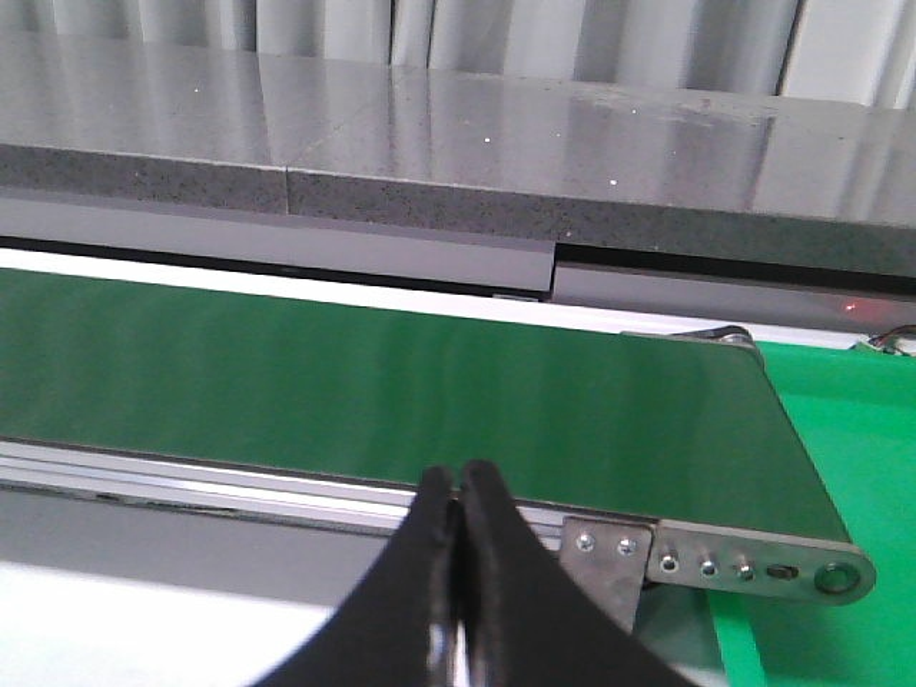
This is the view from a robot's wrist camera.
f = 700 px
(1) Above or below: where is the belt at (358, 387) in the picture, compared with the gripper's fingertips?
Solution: above
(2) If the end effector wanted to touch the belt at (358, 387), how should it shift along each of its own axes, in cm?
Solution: 5.0 cm to the left, 7.4 cm down, 20.7 cm forward
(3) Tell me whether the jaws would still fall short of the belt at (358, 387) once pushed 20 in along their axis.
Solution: no
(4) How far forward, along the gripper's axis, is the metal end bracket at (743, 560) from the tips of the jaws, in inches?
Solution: 4.8 in
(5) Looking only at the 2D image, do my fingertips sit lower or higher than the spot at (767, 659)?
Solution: higher
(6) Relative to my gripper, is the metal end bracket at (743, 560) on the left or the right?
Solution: right
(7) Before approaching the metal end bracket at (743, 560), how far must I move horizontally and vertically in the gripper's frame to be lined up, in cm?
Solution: 10.5 cm to the right, 10.4 cm down
